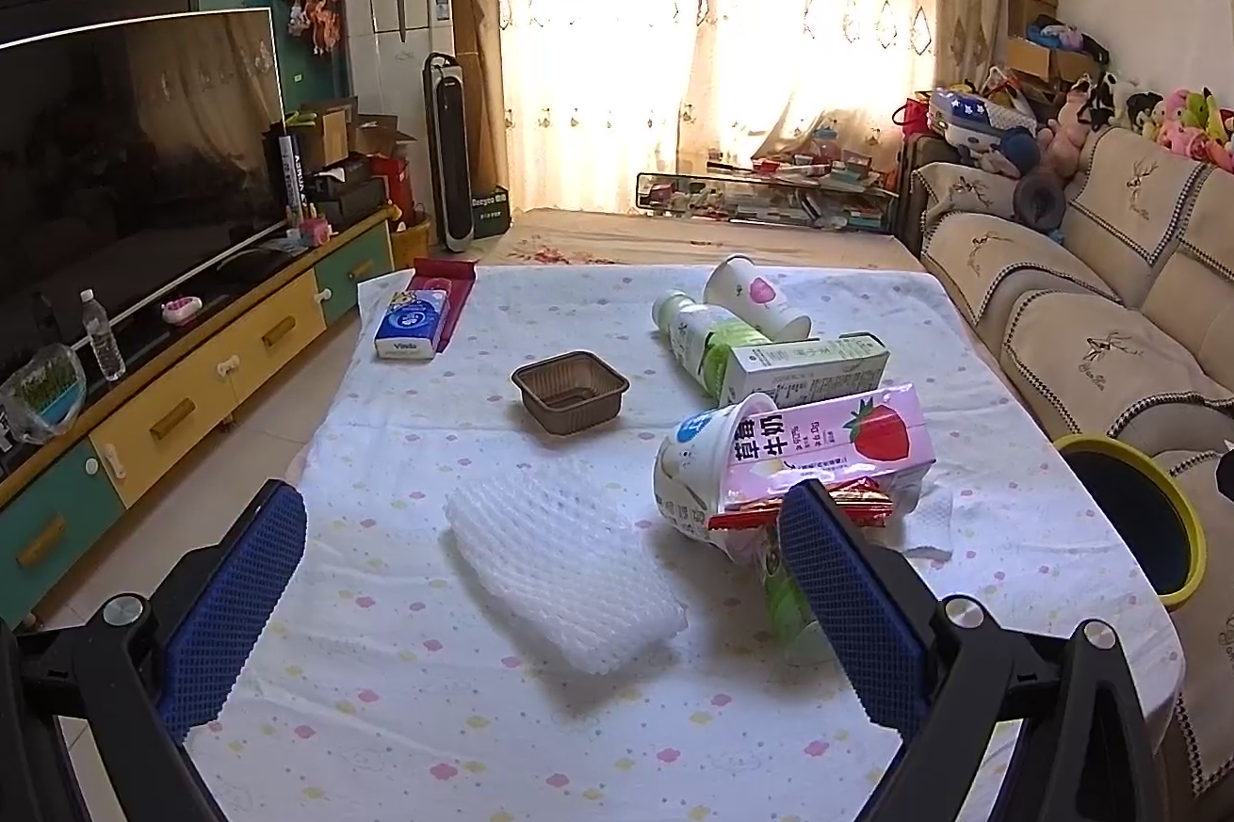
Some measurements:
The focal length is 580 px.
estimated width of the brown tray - 75 millimetres
